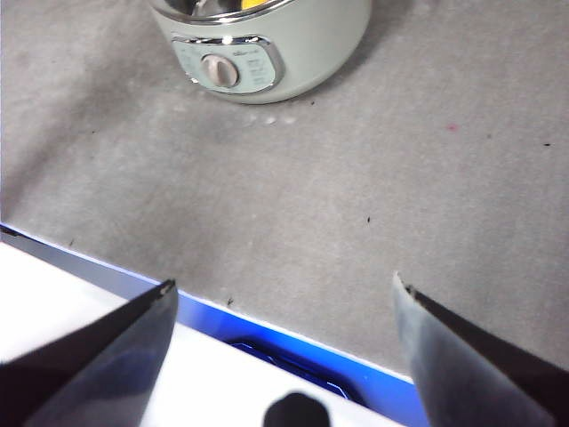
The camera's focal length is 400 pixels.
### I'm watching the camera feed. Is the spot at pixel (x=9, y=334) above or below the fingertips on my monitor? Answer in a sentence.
In the image, the spot at pixel (x=9, y=334) is below the fingertips.

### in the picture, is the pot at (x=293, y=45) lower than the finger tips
No.

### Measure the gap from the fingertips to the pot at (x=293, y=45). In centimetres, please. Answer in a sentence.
From the end effector fingertips to the pot at (x=293, y=45) it is 32.8 cm.

